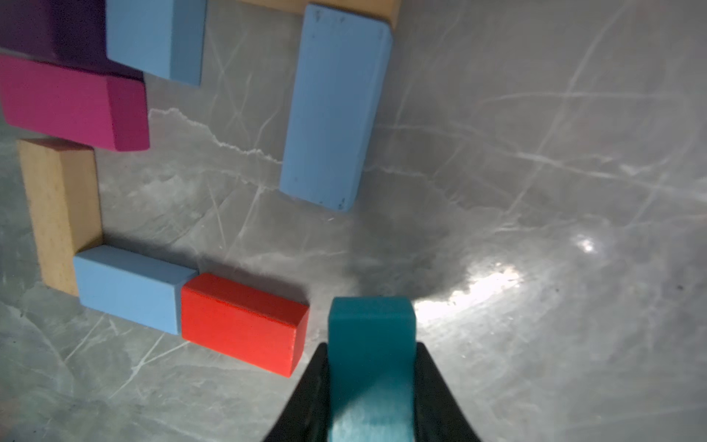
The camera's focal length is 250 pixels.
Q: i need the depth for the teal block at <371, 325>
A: 79 millimeters
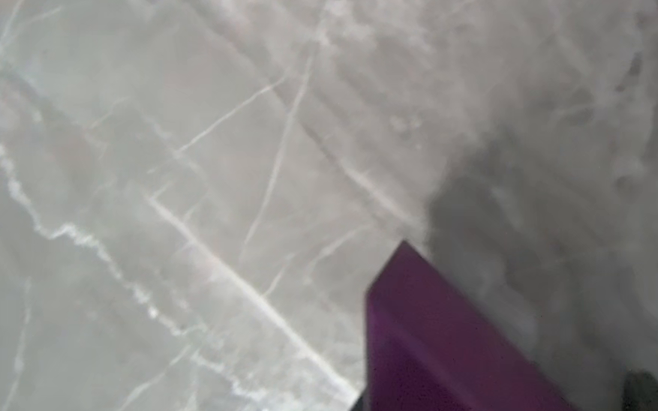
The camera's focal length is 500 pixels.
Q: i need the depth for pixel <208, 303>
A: 123 millimeters
